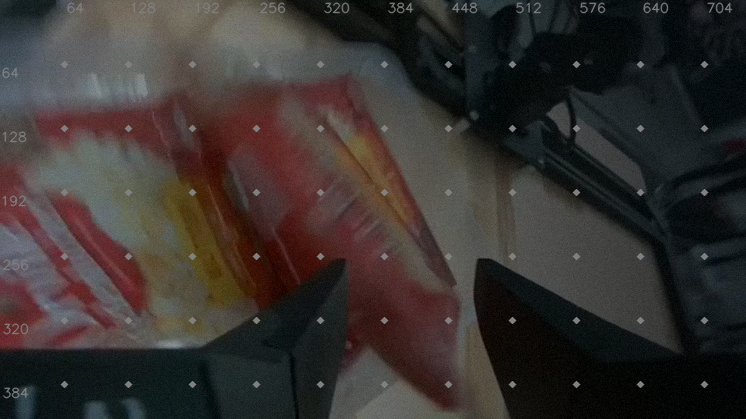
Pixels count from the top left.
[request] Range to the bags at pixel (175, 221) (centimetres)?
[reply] 16.9
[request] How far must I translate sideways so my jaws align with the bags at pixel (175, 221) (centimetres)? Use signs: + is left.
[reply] +10.0
